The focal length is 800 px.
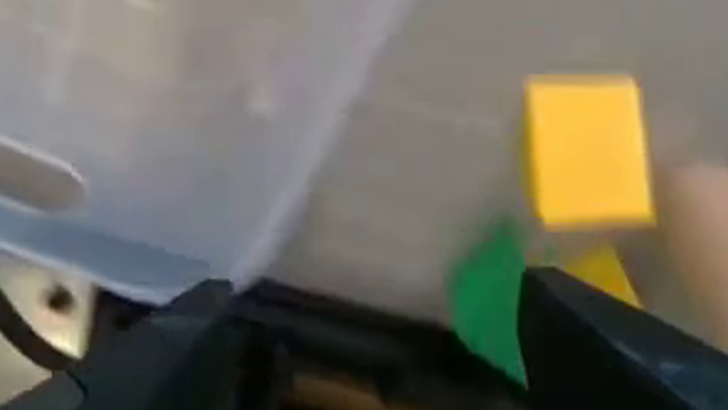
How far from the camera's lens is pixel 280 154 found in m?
0.248

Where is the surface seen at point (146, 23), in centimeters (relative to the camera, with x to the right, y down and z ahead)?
(-6.2, -5.2, 22.1)

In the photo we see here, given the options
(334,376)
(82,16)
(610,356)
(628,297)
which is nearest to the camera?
(610,356)

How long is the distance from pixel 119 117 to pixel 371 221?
0.087 m

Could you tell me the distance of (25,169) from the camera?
24.7 cm

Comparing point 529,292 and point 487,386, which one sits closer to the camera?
point 529,292

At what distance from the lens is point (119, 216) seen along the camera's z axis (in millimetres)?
258

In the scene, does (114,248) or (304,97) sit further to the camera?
(114,248)

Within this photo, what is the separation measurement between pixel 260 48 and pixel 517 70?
7.4cm

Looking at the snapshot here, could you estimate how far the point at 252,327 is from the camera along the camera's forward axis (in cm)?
24.4

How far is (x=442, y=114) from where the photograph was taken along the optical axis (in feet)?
0.796

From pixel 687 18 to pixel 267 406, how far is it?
15.8cm

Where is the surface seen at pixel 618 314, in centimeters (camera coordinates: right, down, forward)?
(2.8, 1.2, 9.2)

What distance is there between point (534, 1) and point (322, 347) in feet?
0.411

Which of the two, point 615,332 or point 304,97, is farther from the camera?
point 304,97

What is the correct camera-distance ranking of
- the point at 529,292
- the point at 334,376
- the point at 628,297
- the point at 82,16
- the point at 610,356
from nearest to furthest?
1. the point at 610,356
2. the point at 529,292
3. the point at 82,16
4. the point at 628,297
5. the point at 334,376

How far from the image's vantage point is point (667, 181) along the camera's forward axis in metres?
0.254

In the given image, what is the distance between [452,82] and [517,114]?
22mm

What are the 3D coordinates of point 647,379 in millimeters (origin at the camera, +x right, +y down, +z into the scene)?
(26, 16, 77)

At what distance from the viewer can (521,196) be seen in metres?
0.260

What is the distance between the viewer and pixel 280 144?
24.6cm

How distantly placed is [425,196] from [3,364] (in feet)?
0.490

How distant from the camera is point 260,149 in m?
0.247
